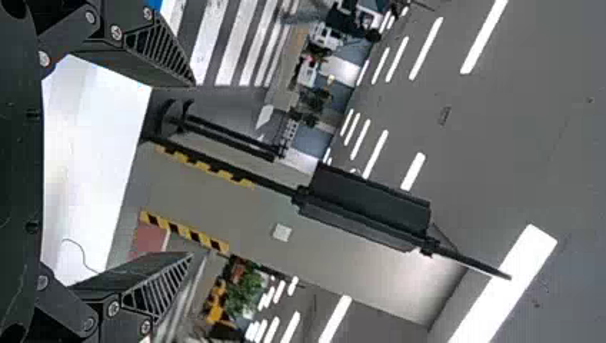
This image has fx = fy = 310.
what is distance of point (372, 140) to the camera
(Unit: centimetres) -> The camera is 734.4 centimetres from point (372, 140).
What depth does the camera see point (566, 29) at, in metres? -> About 2.478 metres.
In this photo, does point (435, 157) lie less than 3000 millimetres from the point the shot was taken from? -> No
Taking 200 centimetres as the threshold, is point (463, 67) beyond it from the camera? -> Yes
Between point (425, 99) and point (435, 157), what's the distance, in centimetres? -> Somewhere around 153.5 centimetres.
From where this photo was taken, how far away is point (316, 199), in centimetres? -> 163.3 centimetres from the camera.
